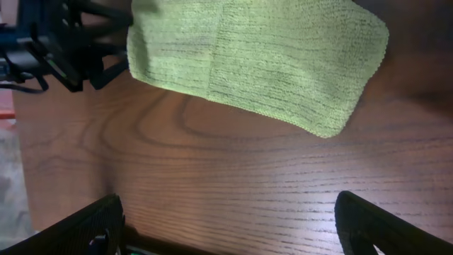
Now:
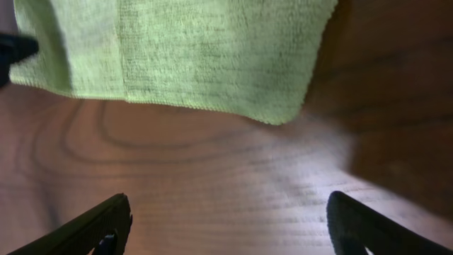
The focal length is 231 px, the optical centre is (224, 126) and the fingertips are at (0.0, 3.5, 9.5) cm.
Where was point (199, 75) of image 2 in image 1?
[272, 93]
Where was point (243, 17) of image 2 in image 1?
[312, 65]
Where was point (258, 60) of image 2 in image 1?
[318, 95]
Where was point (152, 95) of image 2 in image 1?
[228, 99]
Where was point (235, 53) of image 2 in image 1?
[302, 85]
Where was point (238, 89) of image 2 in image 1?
[299, 109]
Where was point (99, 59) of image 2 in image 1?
[188, 64]
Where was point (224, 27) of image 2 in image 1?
[298, 66]
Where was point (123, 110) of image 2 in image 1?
[202, 106]
